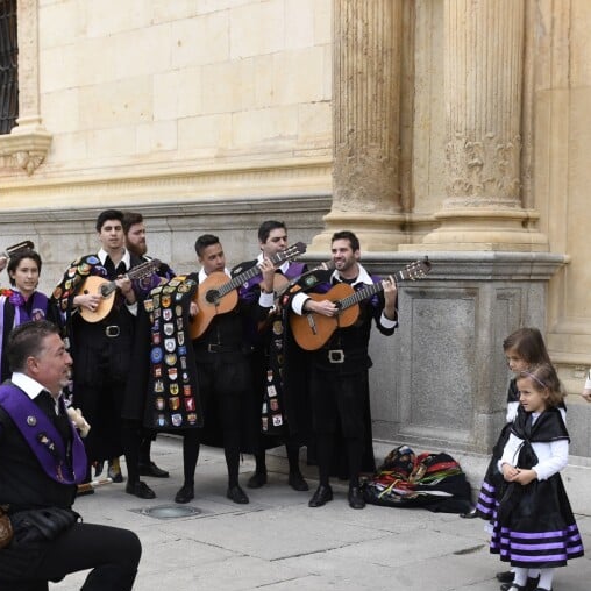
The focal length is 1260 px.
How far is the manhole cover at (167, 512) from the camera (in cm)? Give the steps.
Edges: (139, 511), (201, 511)
Real size ~ 40.9 cm
Size in pixels = 201 - 139 = 62 px
Distance = focal length * real size / size in pixels = 1260 * 40.9 / 62 = 831.2 cm
